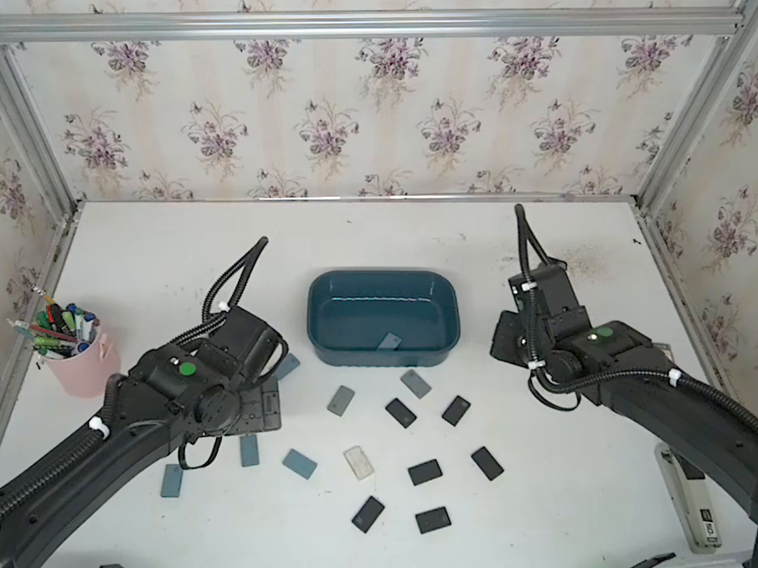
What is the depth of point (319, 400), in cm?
94.7
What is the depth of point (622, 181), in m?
1.242
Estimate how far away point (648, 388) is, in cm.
55.2
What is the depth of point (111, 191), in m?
1.232
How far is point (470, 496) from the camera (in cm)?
85.5
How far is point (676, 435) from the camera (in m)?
0.625
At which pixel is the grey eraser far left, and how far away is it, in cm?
(172, 475), 86.6 cm
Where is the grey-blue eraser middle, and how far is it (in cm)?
(301, 465), 88.1 cm
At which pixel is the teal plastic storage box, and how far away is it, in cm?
(349, 312), 103.4 cm
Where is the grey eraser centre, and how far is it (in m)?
(341, 398), 0.948 m
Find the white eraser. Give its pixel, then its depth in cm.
(355, 456), 88.5 cm
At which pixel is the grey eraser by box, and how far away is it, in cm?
(415, 384), 96.4 cm
